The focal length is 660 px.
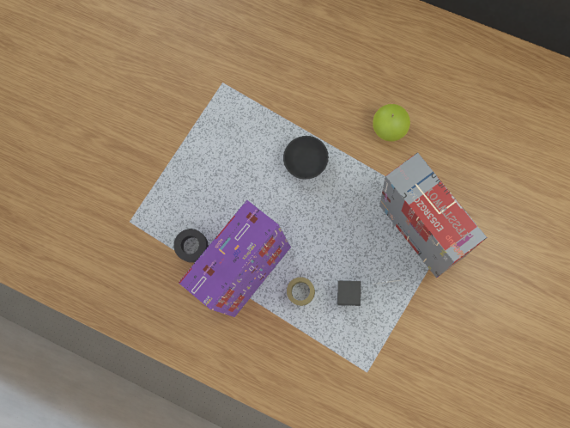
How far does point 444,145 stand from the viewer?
3.822ft

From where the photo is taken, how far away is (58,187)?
1.218 metres

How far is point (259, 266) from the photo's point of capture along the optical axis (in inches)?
40.72

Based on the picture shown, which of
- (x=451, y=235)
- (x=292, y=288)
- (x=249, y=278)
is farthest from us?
(x=292, y=288)

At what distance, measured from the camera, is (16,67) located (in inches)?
50.25

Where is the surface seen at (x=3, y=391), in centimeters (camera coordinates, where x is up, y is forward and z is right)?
(-32.2, 121.4, -51.2)

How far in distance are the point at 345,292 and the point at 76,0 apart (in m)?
0.762

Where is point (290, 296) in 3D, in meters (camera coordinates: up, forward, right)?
(-0.140, 1.116, 0.009)

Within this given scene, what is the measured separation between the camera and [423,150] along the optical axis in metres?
1.167

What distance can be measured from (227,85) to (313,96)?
0.529ft

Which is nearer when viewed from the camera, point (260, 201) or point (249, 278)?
point (249, 278)

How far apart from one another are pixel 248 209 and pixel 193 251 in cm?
24.5

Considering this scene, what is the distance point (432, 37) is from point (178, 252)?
1.959 ft

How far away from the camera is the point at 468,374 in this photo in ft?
3.546

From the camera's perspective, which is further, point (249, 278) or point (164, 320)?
point (164, 320)

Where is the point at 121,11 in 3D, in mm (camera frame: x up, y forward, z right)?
(384, 1280, -311)

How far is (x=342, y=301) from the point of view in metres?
1.087

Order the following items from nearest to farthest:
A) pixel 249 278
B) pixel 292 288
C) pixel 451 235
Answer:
1. pixel 451 235
2. pixel 249 278
3. pixel 292 288

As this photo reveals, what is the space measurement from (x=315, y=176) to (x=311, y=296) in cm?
20.8

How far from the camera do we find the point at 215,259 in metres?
0.949

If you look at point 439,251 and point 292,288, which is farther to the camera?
point 292,288

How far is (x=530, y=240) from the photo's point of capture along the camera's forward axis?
111.6 cm

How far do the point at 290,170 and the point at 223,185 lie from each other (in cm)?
12.4
